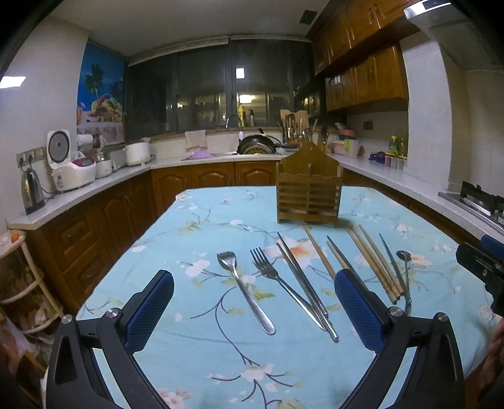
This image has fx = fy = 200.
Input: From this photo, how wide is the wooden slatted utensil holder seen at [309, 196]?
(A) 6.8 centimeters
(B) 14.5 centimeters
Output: B
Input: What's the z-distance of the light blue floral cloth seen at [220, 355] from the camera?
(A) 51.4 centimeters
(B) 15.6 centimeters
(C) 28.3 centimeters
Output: B
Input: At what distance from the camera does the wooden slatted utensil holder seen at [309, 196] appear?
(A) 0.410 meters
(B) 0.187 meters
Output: A
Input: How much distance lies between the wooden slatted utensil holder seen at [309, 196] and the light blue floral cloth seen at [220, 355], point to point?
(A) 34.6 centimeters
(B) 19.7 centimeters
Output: A
